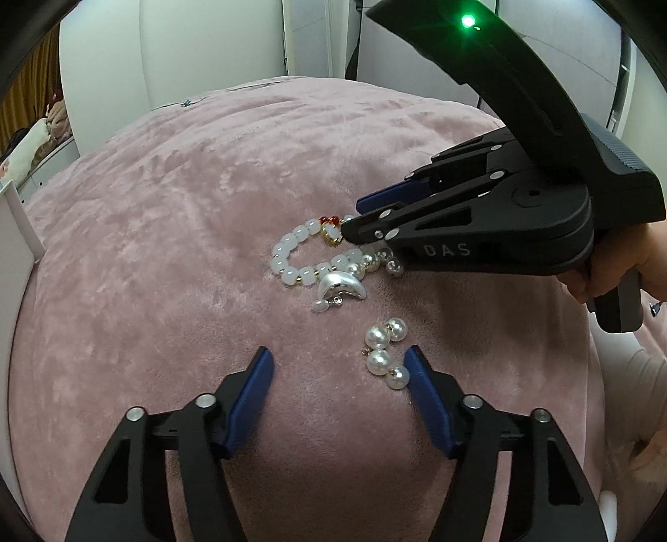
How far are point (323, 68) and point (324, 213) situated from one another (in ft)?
5.860

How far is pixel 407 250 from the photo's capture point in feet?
0.335

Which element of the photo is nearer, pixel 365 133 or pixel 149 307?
pixel 149 307

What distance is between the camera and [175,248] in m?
0.144

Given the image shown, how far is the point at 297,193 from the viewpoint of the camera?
0.586 ft

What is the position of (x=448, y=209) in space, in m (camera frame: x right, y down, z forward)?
(0.043, -0.030, 0.089)

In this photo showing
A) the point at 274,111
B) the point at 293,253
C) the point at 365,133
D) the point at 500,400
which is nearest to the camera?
the point at 500,400

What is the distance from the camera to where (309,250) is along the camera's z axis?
15.2 cm

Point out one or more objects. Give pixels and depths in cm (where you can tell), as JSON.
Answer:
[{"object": "gold-rimmed charm", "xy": [332, 232], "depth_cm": 15.9}, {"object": "white bead bracelet", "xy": [292, 258]}, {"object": "pink plush blanket", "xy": [167, 249], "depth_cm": 14.2}]

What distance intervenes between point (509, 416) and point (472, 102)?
5.308ft

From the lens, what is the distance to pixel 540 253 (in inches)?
2.37

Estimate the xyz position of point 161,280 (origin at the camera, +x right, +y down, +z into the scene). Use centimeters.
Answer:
(-10.4, -0.4, 12.7)

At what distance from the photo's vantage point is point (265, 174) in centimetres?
19.4

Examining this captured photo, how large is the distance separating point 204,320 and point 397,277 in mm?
107

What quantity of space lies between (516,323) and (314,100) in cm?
42.7

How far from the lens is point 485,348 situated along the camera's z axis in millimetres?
118

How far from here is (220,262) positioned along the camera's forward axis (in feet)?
0.464

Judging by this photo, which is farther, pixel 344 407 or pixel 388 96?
pixel 388 96
